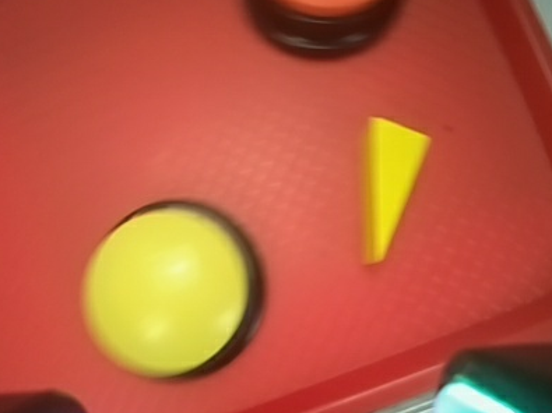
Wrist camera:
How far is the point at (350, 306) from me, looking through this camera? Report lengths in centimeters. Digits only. 23.5
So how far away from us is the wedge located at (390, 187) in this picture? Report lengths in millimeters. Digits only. 231
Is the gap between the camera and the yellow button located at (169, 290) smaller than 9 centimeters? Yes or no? No.
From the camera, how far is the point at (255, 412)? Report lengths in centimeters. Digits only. 22.3
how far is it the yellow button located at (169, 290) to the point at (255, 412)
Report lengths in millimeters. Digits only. 78
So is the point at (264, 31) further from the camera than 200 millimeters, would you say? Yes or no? Yes.
